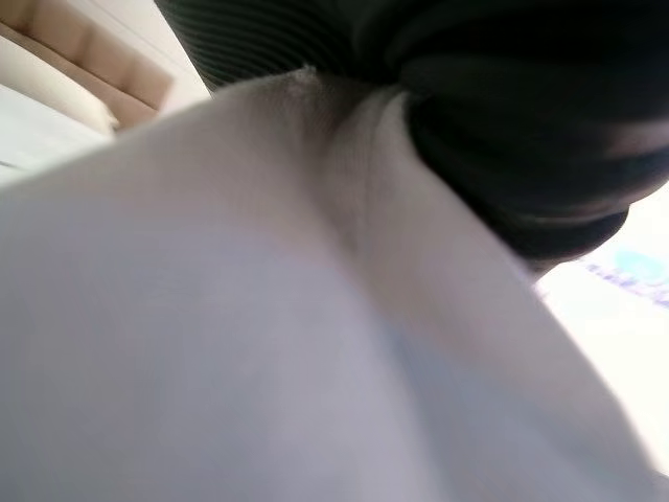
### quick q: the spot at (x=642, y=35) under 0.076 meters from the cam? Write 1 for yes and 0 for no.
1

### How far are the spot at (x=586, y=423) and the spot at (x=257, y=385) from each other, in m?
0.062 meters

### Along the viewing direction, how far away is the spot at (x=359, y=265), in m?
0.069 meters

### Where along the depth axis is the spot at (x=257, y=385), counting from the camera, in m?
0.062 meters

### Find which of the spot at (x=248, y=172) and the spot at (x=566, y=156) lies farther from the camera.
The spot at (x=248, y=172)

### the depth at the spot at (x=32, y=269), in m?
0.070 meters

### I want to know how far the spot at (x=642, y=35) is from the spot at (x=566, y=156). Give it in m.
0.017 meters

